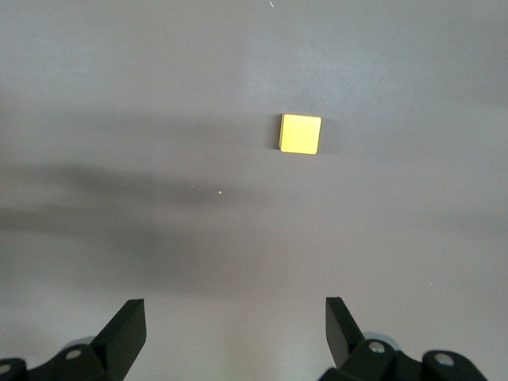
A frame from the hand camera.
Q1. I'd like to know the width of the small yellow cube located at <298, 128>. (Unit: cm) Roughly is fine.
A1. ~5 cm

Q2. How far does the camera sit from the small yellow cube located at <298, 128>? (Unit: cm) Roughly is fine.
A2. ~40 cm

